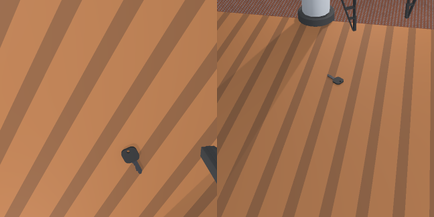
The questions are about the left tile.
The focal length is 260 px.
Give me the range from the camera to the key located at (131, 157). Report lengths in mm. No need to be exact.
Approximately 309 millimeters

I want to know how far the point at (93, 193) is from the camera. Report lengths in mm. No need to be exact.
Approximately 333 millimeters

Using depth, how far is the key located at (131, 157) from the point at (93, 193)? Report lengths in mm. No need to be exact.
Approximately 73 millimeters

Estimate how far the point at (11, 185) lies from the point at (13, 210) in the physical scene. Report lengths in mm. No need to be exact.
Approximately 41 millimeters

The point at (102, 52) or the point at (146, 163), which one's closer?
The point at (102, 52)

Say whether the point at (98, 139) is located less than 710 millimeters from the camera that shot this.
Yep

